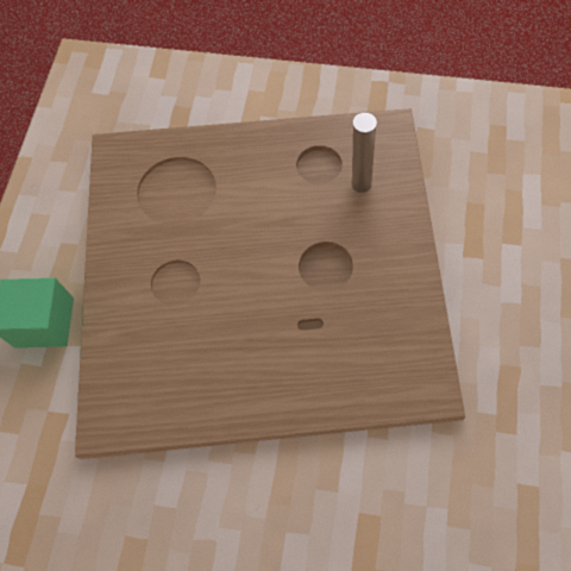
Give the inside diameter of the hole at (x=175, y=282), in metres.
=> ~0.030 m.
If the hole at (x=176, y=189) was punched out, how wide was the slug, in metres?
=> ~0.051 m.
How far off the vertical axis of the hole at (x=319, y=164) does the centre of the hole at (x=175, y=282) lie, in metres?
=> ~0.121 m.
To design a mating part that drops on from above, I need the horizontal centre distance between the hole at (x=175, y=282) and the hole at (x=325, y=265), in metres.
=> ~0.092 m.
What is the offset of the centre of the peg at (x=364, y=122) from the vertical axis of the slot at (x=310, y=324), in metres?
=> ~0.102 m.
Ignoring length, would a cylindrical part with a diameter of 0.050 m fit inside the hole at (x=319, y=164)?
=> No.
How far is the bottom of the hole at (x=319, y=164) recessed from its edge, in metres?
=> ~0.006 m.
